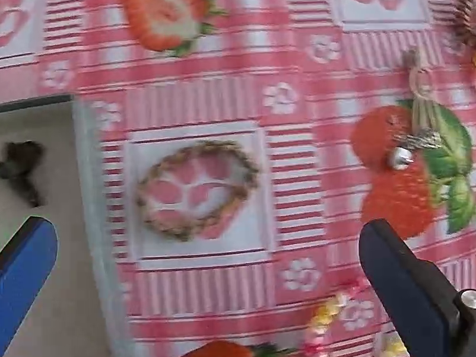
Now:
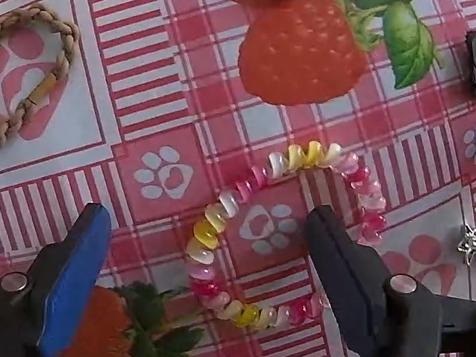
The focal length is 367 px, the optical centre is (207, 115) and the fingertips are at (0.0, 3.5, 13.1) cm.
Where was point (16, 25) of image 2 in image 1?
[210, 151]
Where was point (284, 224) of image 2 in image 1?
[366, 312]
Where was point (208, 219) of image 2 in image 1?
[327, 306]
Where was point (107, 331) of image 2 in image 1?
out of view
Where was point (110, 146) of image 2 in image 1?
[269, 252]
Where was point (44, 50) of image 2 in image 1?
[230, 176]
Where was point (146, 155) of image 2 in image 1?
[292, 262]
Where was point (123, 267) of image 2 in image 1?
[260, 332]
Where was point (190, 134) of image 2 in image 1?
[323, 251]
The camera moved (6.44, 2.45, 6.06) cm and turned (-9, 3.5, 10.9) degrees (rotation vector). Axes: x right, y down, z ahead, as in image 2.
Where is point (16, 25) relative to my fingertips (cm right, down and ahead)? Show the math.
Match in image 1: (210, 151)
Lens distortion: too large to triangulate
Depth by eye ≈ 12.9 cm
Right of the camera ≈ -7.6 cm
Down from the camera ≈ -3.6 cm
Offset = (right, down, depth) − fingertips = (-7.6, -3.6, 12.9) − (0.0, 3.5, 13.1) = (-7.6, -7.1, -0.2) cm
Would closing now pinch that exact spot? no
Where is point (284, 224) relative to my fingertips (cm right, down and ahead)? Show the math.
Match in image 1: (366, 312)
Lens distortion: too large to triangulate
Depth by eye ≈ 12.2 cm
Right of the camera ≈ 2.7 cm
Down from the camera ≈ 3.8 cm
Offset = (right, down, depth) − fingertips = (2.7, 3.8, 12.2) − (0.0, 3.5, 13.1) = (2.7, 0.3, -0.9) cm
Would closing now pinch that exact spot? maybe
